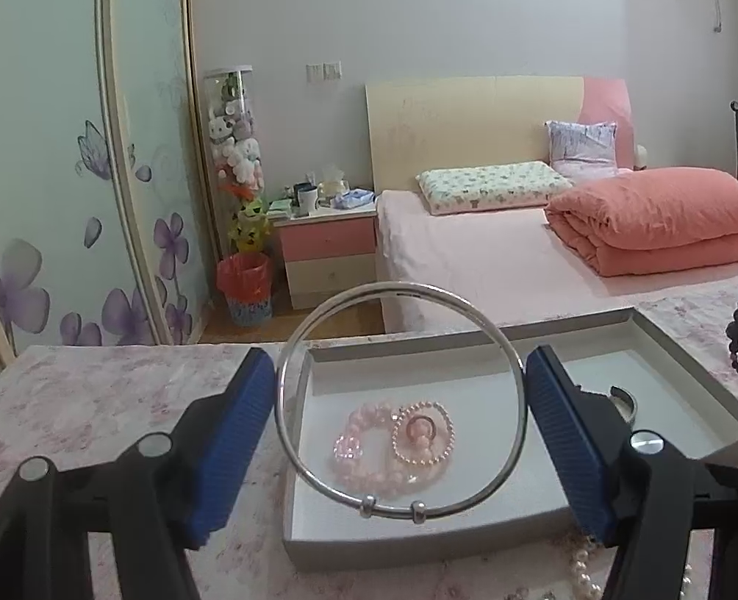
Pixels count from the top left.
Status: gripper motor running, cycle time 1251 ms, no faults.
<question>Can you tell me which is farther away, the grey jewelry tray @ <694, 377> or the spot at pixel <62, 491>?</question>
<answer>the grey jewelry tray @ <694, 377></answer>
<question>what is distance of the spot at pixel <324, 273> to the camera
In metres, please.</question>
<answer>about 2.086 meters</answer>
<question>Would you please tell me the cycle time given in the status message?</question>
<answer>The reported cycle time is 1251 ms.</answer>
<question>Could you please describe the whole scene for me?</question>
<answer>A gripper holds up a piece of silver jewelry in front of a shallow grey and white tray with more jewelry in it, on a floral-patterned surface. Behind it are a bed with pink bedding, a pink and cream nightstand, a clear column of plush toys and a sliding door decorated with purple flowers.</answer>
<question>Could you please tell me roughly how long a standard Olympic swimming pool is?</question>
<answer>50 metres</answer>
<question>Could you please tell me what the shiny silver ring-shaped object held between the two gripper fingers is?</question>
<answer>It appears to be a silver bangle bracelet.</answer>
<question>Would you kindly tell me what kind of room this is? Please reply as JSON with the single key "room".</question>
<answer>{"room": "bedroom"}</answer>
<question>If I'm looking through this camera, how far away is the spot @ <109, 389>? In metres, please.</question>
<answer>about 0.413 meters</answer>
